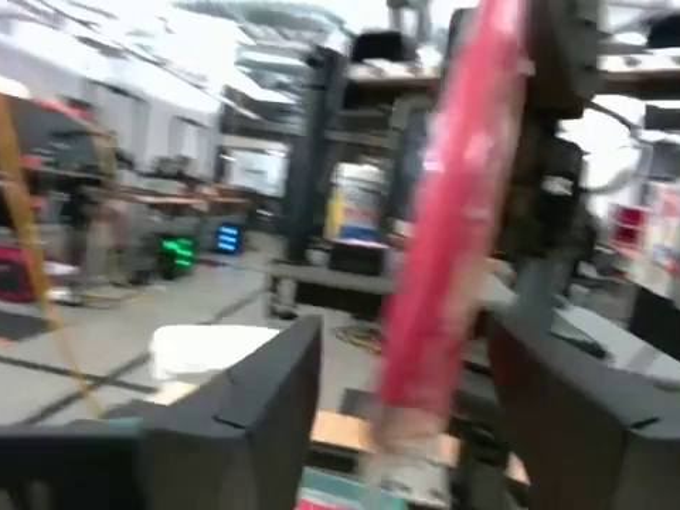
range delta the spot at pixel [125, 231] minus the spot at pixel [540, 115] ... 12.9 feet
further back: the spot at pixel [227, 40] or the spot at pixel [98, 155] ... the spot at pixel [227, 40]
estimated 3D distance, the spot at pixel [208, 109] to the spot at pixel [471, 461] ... 17.3 feet
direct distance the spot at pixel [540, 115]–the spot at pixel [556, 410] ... 0.6 feet
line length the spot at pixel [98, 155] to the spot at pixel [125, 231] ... 2.3 feet
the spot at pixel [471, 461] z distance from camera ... 1.4 feet
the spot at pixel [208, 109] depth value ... 16.8 feet
